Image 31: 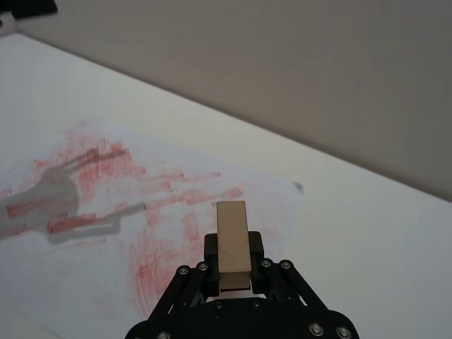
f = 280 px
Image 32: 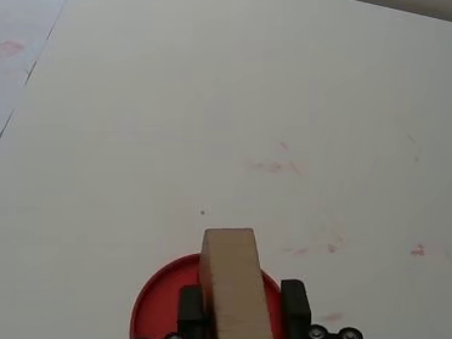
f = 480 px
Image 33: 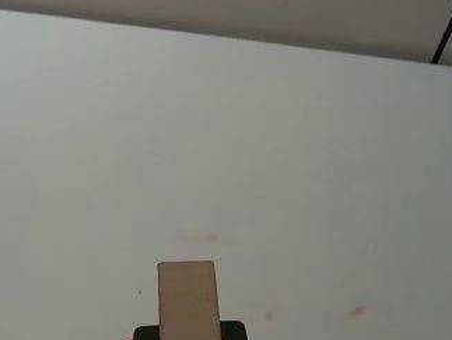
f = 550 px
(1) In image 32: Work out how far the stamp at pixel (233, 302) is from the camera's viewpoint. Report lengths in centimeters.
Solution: Roughly 16.4 centimetres.
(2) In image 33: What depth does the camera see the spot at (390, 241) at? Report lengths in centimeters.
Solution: I'd say 29.9 centimetres.
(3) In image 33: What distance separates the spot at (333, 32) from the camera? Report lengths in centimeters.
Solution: The depth is 41.5 centimetres.
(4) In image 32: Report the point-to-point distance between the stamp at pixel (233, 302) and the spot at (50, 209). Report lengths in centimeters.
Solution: That's roughly 10.3 centimetres.
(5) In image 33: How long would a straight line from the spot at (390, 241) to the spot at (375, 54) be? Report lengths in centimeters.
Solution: Just about 17.8 centimetres.
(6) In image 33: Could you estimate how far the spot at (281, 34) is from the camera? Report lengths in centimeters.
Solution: I'd estimate 41.8 centimetres.
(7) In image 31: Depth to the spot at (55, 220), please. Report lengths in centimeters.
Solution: I'd estimate 25.2 centimetres.
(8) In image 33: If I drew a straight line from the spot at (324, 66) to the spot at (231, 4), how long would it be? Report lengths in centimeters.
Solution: Around 7.9 centimetres, point to point.
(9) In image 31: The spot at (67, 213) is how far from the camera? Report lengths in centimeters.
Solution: 25.7 centimetres, roughly.
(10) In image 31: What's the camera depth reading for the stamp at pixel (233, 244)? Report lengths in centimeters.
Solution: Somewhere near 16.5 centimetres.
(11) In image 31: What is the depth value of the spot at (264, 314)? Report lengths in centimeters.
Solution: Maybe 10.5 centimetres.
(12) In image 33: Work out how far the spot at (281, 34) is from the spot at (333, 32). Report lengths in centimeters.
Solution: 3.7 centimetres or so.
